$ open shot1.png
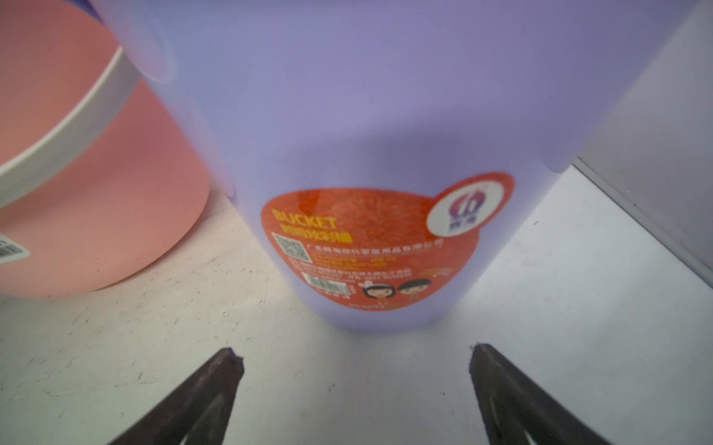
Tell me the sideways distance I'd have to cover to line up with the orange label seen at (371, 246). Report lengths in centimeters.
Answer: It's 0.5 centimetres right.
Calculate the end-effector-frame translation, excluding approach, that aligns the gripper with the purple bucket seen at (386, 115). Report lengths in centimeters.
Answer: Slide 0.6 centimetres right and 8.3 centimetres up.
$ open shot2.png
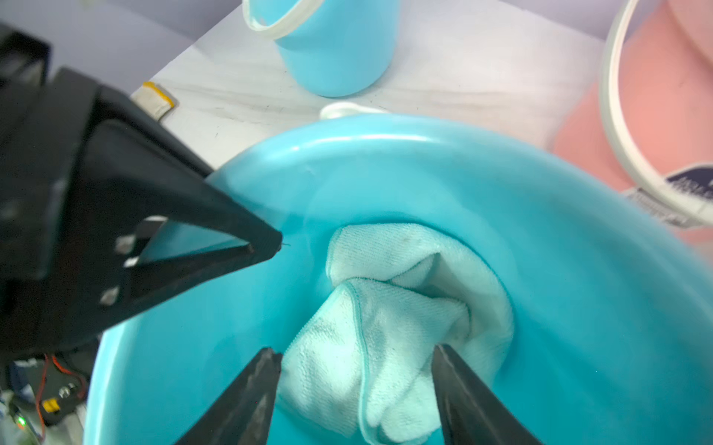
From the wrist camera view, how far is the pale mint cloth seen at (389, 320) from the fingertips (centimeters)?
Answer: Around 9.7 centimetres, I'd say.
